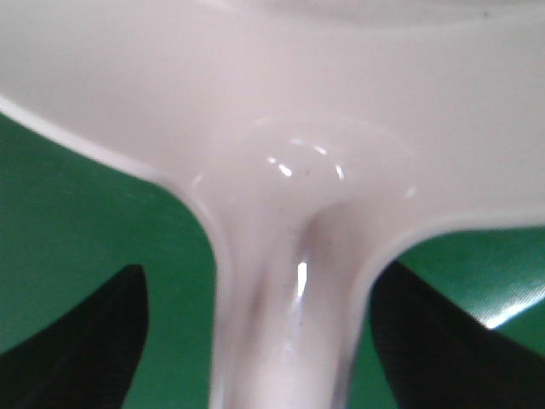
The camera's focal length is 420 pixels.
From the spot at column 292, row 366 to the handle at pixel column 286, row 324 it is 0.011 m.
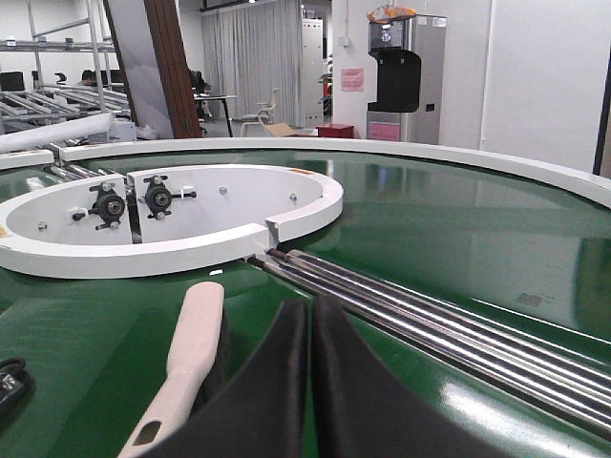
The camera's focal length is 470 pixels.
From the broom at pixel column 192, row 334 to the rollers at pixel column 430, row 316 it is 0.263 m.
